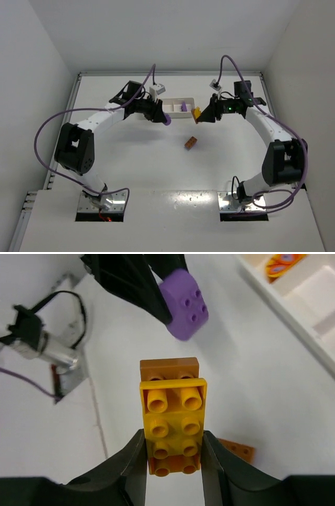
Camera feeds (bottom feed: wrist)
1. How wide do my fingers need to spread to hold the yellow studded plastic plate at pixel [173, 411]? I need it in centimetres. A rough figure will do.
About 3 cm, judging by the image.
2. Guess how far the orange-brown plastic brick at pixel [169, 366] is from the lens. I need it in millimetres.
Estimated at 121 mm.
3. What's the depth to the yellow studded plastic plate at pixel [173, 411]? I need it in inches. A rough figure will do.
That's 5 in.
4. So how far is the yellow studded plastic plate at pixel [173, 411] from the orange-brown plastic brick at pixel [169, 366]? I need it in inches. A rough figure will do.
approx 1 in
